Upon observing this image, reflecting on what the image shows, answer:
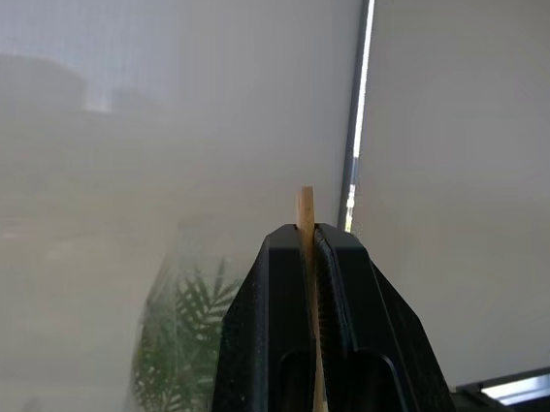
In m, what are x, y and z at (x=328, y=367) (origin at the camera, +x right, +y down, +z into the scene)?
(0.010, 0.029, 0.068)

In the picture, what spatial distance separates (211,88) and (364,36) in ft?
0.748

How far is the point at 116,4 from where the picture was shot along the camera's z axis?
398 mm

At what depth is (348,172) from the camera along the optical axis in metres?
0.547

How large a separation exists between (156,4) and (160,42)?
0.038m

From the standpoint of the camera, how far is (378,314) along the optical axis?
0.213 feet

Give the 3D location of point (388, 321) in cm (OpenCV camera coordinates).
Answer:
(1.9, 2.0, 6.4)

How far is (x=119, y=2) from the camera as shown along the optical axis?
0.398m

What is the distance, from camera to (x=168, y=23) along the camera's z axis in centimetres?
41.9

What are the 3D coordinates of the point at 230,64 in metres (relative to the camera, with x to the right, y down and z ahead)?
(-0.053, -0.168, 0.451)

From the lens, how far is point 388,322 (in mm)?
64

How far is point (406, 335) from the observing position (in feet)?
0.211

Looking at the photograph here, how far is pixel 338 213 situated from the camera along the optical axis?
1.796 ft

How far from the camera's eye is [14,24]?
0.371 m
